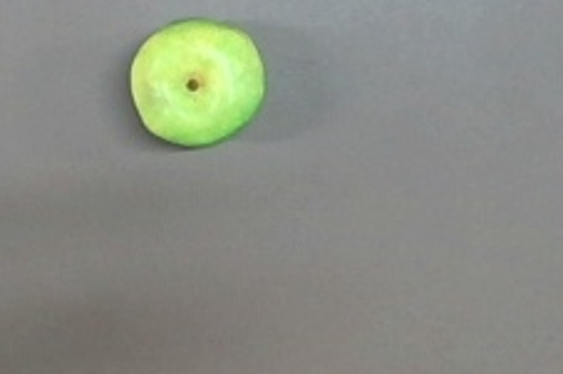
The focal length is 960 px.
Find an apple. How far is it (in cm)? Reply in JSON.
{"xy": [197, 78], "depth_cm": 55.2}
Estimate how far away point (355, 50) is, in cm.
60.7
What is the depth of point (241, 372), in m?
0.632
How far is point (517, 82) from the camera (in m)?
0.606
